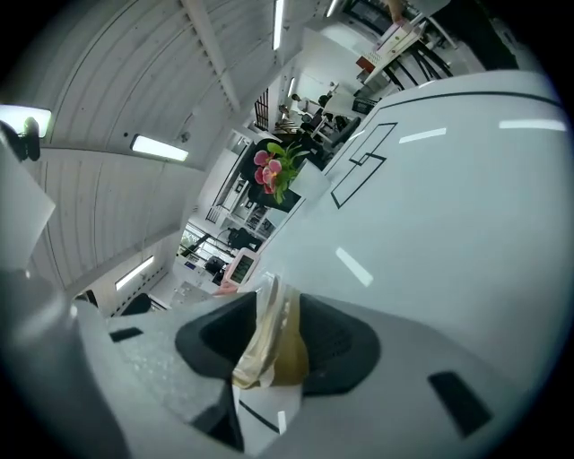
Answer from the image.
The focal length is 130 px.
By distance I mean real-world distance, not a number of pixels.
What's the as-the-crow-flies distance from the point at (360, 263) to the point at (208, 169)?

About 4.08 metres, straight-line.

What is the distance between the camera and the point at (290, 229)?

I'd say 0.35 metres.

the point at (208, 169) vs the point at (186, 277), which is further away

The point at (186, 277), it's more distant.

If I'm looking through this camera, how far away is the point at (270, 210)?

It's about 2.59 metres away.

